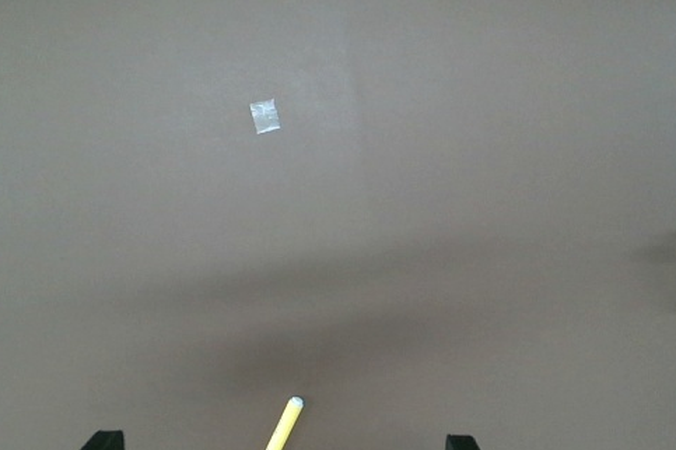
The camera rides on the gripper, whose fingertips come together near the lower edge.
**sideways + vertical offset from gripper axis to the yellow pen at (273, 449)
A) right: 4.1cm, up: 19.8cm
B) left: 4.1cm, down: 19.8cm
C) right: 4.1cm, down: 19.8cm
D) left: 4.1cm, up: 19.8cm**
B

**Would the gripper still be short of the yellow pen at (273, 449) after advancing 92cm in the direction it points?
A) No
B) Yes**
A

